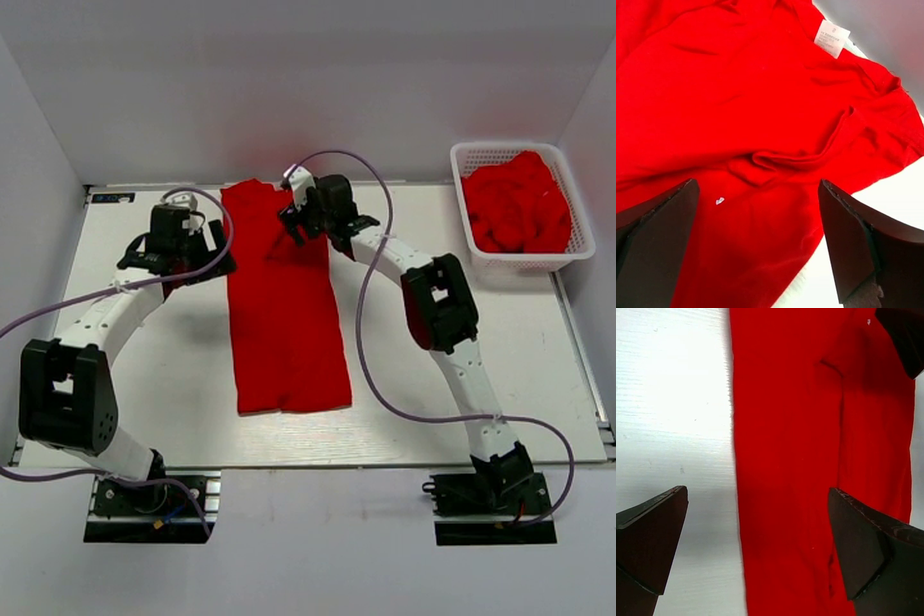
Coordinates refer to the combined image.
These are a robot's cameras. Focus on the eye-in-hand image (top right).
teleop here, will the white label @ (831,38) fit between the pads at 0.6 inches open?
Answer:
no
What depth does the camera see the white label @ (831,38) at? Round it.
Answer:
0.22 meters
